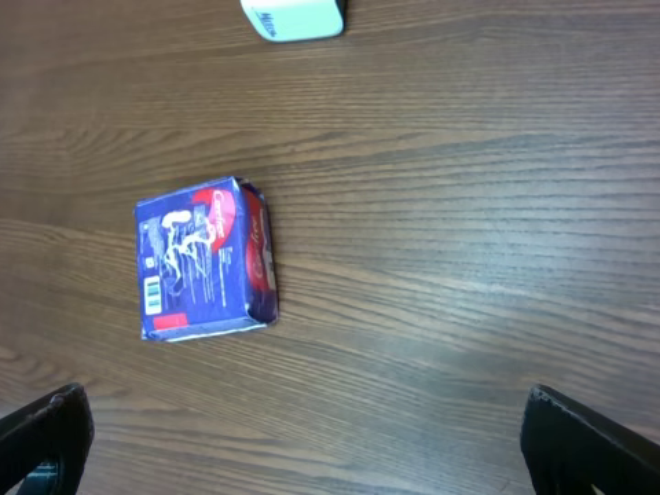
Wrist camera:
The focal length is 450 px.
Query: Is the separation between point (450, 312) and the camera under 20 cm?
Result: No.
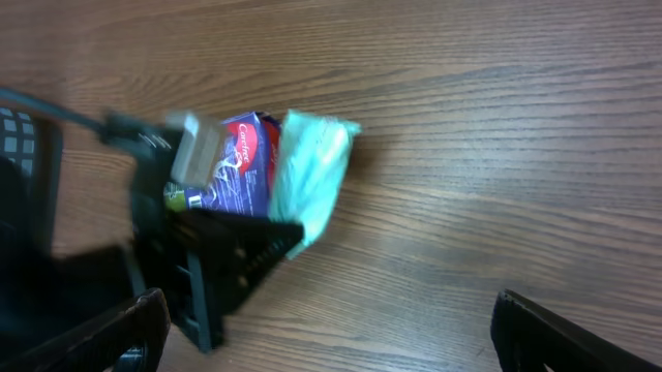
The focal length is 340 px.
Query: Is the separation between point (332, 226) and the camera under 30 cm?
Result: No.
